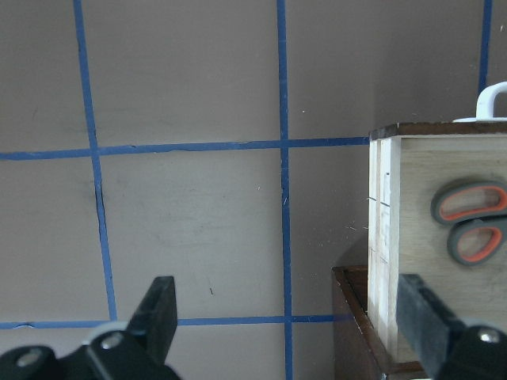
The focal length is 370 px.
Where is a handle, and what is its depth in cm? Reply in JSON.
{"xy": [474, 241], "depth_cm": 34.8}
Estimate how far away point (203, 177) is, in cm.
46.4
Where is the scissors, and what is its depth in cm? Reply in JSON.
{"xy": [474, 206], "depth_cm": 34.6}
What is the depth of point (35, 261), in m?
0.488
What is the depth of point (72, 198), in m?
0.472
